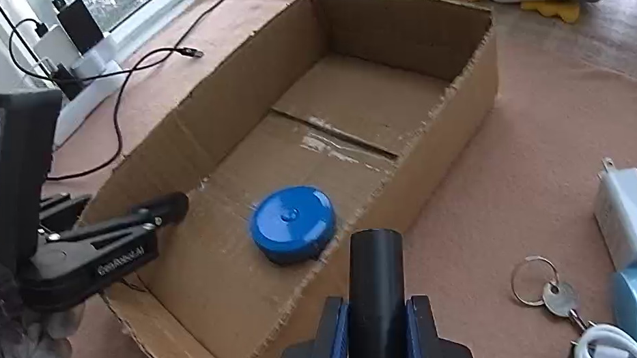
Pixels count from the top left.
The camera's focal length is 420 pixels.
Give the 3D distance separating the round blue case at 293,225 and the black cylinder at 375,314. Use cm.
12.9 cm
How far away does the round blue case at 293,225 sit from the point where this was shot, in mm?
233 mm
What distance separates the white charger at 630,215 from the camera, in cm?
17.9 cm
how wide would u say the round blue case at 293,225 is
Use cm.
5.0 cm
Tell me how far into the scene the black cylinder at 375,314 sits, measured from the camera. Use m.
0.114 m
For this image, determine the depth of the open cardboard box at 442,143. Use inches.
8.6 in
